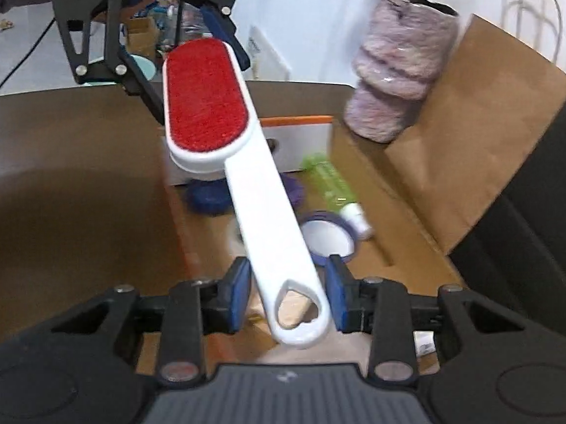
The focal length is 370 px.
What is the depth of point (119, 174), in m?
0.411
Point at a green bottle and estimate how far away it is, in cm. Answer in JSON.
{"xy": [340, 199], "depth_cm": 42.7}
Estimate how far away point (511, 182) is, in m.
0.331
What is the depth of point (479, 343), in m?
0.060
